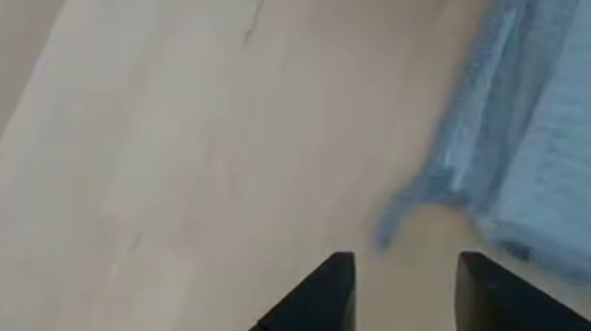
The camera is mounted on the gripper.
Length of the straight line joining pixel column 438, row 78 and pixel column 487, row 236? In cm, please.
6.2 cm.

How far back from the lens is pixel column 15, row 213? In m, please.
0.233 m.

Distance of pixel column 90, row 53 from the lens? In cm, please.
23.8 cm.

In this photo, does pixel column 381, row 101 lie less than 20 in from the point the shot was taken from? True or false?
True.

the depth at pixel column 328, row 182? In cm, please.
21.9 cm.

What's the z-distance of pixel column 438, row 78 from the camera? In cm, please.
21.9 cm.

